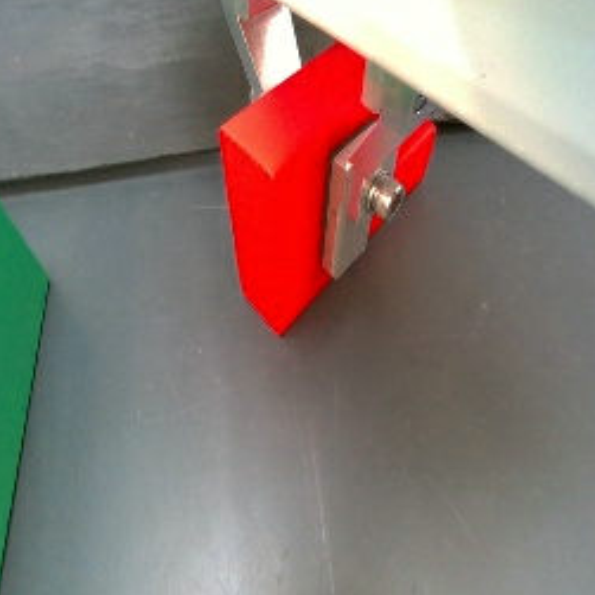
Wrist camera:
greater camera distance (the point at column 136, row 570, the point at column 41, row 167) = the point at column 41, row 167
nearer of the point at column 136, row 254 and the point at column 551, row 525 = the point at column 551, row 525
distance camera to the point at column 309, row 250 = 133mm
the point at column 119, row 235 camera distance = 180mm
